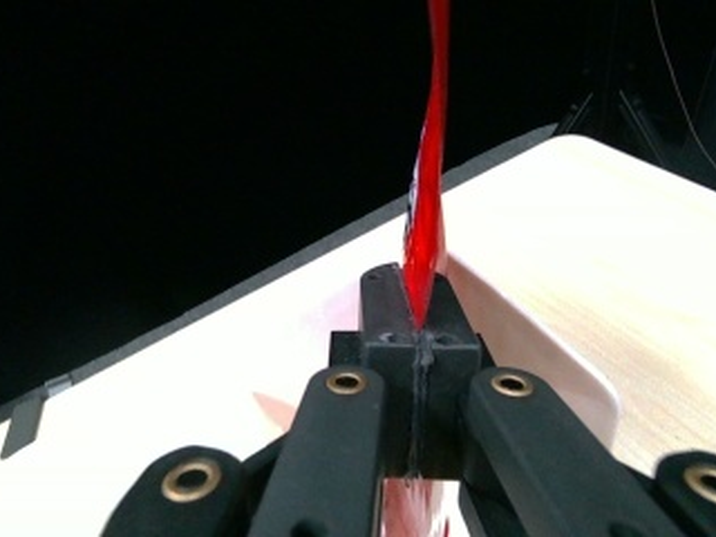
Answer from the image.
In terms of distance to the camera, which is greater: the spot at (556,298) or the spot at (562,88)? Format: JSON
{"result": "spot at (562,88)"}
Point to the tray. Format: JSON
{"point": [560, 359]}
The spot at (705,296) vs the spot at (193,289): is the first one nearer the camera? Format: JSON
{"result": true}
